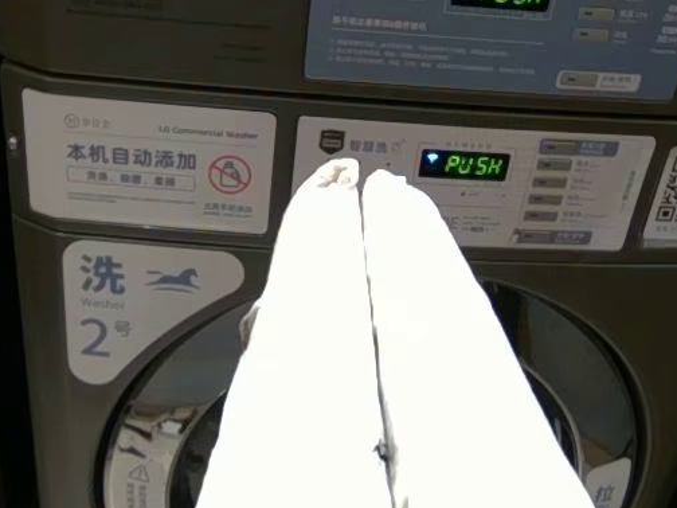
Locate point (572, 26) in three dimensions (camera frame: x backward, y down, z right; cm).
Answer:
(-62.2, -15.8, 16.0)

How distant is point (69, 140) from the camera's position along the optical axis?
63.9cm

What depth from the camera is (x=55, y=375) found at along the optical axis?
0.76 meters

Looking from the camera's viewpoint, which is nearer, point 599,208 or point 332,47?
point 332,47

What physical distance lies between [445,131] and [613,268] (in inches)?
7.91

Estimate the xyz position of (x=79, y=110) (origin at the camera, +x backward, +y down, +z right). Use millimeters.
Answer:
(-626, -104, -189)

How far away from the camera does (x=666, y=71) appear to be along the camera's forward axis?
65.2 cm

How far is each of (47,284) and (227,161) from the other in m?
0.19

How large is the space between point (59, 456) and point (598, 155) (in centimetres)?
55.1

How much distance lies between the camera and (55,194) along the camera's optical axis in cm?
66.3

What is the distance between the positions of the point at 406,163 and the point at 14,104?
29.3cm

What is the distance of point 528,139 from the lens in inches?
26.19

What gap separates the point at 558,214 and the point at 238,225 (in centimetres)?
25.1

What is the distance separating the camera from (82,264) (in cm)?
69.7

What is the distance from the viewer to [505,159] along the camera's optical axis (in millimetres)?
673

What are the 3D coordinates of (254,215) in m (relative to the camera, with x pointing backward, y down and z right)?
(-0.680, -0.029, -0.067)

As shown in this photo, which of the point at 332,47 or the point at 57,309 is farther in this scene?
the point at 57,309

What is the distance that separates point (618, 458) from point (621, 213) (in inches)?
11.33

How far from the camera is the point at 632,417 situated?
0.85 m

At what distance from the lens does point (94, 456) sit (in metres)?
0.81
